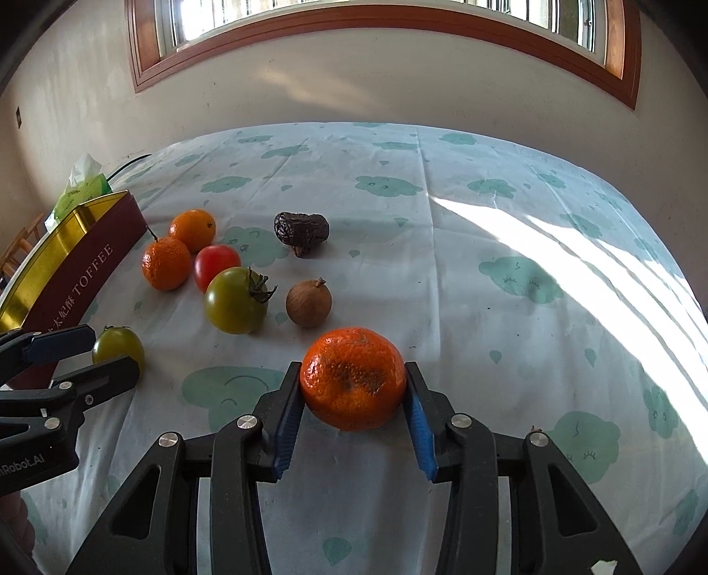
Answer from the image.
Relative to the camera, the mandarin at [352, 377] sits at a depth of 96 mm.
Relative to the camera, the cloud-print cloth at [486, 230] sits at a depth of 202 mm.
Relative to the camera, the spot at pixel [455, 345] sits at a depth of 137 mm.
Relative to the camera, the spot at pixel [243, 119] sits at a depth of 608 mm.
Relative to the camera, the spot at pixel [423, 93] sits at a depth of 488 mm.
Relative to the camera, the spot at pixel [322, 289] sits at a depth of 140 mm.
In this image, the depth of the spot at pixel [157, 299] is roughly 165 mm.
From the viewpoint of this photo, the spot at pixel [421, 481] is 95 mm away.
